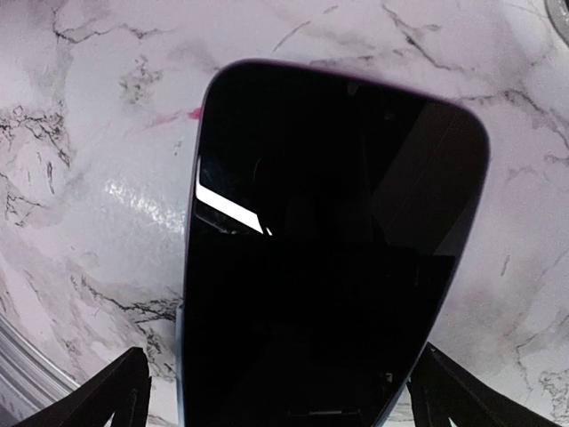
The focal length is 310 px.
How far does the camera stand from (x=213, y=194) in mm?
86

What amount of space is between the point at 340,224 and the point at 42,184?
0.115 meters

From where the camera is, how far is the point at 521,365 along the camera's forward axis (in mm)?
91

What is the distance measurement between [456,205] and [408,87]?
3.8 cm

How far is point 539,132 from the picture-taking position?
0.249ft

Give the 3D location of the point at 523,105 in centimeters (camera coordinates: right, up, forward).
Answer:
(8.2, 3.5, 7.5)

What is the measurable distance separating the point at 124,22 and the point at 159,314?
0.348ft

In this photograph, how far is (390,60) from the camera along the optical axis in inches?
3.10

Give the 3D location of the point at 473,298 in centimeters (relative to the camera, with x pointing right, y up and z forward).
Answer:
(6.8, -3.0, 8.9)

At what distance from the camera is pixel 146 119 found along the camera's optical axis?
3.54 inches

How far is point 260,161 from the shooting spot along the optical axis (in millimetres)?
83

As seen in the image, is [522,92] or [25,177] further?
[25,177]

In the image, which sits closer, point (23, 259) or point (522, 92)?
point (522, 92)

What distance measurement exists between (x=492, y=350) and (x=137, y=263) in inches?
5.48

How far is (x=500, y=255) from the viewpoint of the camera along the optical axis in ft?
0.279

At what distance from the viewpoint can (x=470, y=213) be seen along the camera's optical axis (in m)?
0.083

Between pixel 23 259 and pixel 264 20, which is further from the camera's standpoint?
pixel 23 259
